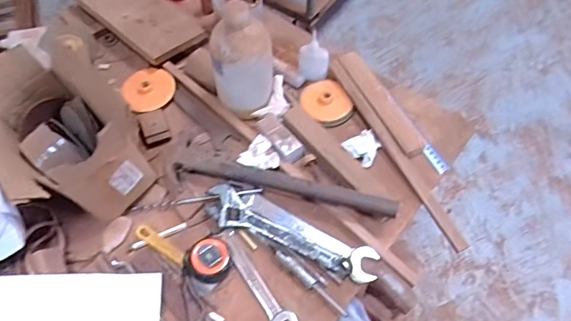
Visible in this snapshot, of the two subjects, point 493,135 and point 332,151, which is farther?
point 493,135

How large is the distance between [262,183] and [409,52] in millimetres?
1301

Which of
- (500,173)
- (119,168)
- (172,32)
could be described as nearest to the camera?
(119,168)

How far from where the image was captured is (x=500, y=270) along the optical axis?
4.434ft

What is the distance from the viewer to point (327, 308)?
63.4cm

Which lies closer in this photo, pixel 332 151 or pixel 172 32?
pixel 332 151

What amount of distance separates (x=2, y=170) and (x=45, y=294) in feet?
0.567

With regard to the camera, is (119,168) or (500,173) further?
(500,173)

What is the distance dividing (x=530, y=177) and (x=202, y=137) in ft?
3.975

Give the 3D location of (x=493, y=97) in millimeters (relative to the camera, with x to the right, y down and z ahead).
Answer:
(750, -229, 1647)

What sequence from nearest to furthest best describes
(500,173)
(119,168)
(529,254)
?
(119,168), (529,254), (500,173)

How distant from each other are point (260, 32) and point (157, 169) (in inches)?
10.45

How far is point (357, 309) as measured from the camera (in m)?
0.697

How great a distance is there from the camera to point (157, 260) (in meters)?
0.661

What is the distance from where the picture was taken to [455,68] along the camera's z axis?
5.470ft

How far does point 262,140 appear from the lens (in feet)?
2.436

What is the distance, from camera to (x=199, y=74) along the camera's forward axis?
2.686 feet

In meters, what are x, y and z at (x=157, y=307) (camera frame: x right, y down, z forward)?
(-0.169, 0.195, 0.603)

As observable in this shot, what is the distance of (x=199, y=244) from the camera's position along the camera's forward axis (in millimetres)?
630

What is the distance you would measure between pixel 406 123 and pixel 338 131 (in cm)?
11.7

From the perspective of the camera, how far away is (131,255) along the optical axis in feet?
2.174

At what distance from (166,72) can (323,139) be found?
0.316 meters

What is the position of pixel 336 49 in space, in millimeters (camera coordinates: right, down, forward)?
(208, -455, 1873)
